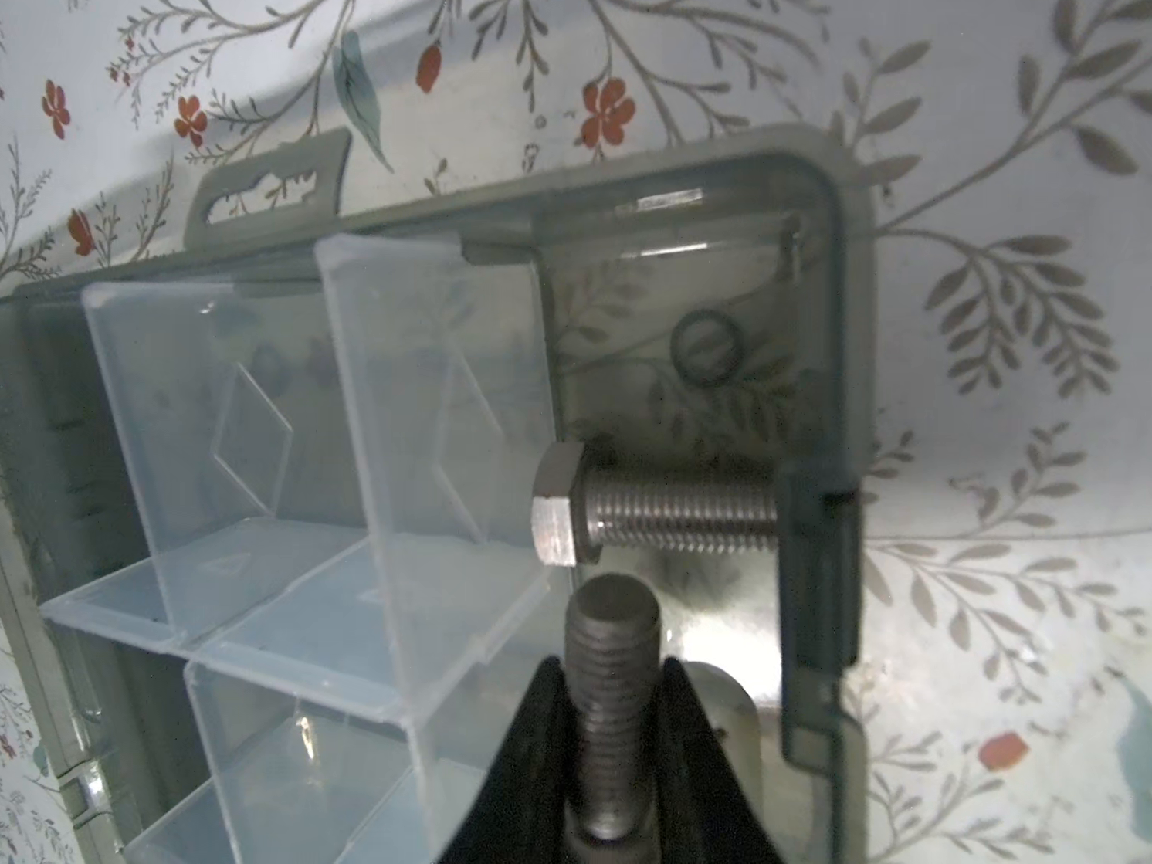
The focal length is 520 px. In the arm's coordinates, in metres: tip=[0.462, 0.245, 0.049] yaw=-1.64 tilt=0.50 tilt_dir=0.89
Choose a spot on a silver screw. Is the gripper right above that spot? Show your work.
Silver screw: at (661, 510)
Spot straight below the gripper: (667, 583)
Error right in the image ≈ 0.004 m
Error up in the image ≈ 0.025 m
Image right, in the arm's axes = (cos(yaw), sin(yaw)) = (cos(-1.64), sin(-1.64)) = (-0.069, -0.998)
Image up, in the arm's axes = (-sin(yaw), cos(yaw)) = (0.998, -0.069)
Move = error right * image right + error up * image up = 0.004 * (-0.069, -0.998) + 0.025 * (0.998, -0.069) = (0.025, -0.006) m
Target = tip + move = (0.462, 0.245) + (0.025, -0.006) = (0.487, 0.239) m
Distance to move = sqrt(0.025^2 + (-0.006)^2) = 0.026 m
Lined up (within 0.02 m)? 0.026 >= 0.02, so no
